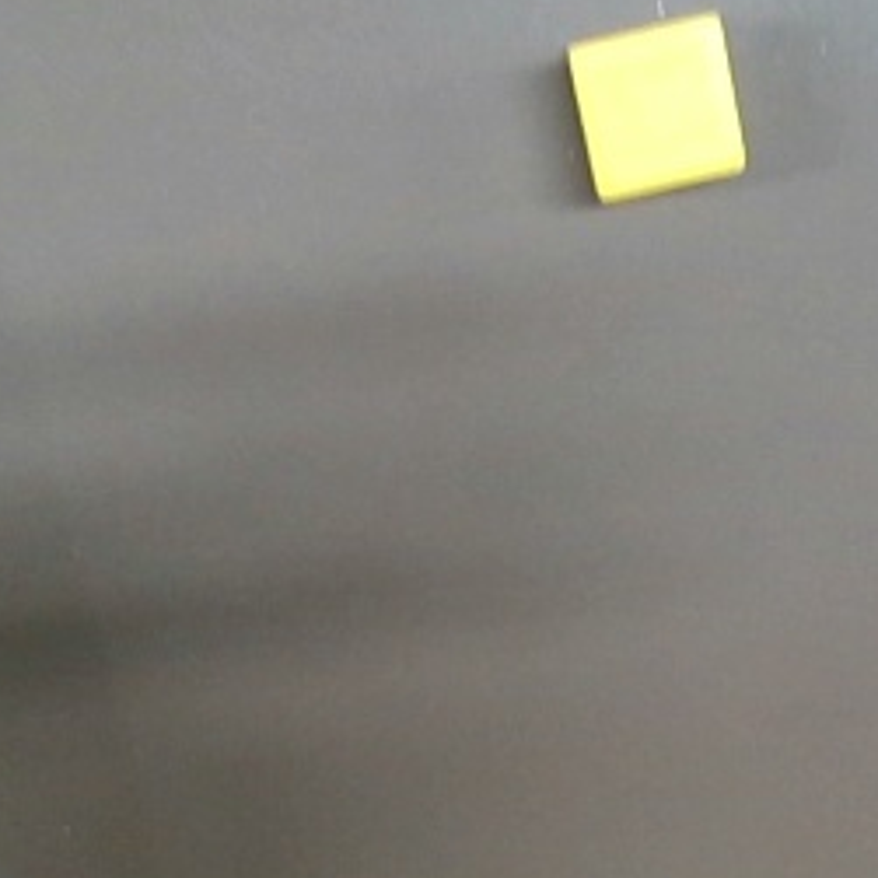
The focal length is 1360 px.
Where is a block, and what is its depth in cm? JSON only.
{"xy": [655, 99], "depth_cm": 44.4}
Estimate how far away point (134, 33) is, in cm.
47.5
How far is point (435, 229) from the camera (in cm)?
49.7
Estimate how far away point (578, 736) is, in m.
0.564
